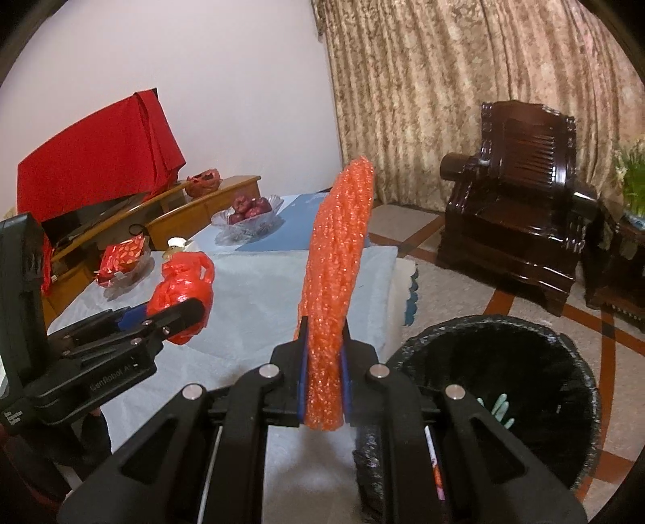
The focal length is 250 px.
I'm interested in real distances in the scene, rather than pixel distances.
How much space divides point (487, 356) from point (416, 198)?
2027 millimetres

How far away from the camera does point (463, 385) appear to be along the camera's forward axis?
34.7cm

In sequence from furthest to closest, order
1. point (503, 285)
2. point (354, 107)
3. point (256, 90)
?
1. point (354, 107)
2. point (256, 90)
3. point (503, 285)

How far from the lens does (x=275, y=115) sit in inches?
73.50

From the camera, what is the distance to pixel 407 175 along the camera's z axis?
2052 mm

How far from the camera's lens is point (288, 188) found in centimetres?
222.3

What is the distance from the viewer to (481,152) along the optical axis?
1257 millimetres

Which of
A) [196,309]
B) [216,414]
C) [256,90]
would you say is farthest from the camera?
[256,90]

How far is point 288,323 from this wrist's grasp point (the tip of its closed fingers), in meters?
0.312

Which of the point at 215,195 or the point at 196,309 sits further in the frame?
the point at 215,195

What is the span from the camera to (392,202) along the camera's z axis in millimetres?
2307

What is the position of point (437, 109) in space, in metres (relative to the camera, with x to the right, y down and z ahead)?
(0.915, -1.235, 1.540)

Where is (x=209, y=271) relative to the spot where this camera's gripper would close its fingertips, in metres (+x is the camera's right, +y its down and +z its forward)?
(-0.096, -0.030, 0.062)

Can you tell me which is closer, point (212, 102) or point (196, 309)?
point (196, 309)

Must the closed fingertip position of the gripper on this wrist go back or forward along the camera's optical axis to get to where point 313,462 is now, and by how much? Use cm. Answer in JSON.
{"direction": "forward", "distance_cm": 8.1}

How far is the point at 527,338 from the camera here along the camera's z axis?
26.4cm

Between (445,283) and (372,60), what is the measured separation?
2.014 meters

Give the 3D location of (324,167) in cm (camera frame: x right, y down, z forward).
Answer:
(1.1, -99.6, 241.7)

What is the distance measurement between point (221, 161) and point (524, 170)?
85.41 inches

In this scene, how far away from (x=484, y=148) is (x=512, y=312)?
1.057 metres

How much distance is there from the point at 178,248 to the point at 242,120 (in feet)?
4.984

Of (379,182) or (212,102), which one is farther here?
(379,182)

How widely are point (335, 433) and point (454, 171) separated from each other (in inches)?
46.67

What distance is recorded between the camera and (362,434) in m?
0.217

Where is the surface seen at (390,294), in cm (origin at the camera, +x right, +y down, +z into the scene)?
(12.0, 5.5, 43.1)

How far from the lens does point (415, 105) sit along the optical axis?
1650 mm

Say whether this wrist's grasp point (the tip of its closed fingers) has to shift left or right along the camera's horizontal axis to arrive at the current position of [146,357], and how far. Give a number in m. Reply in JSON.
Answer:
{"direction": "left", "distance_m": 0.090}
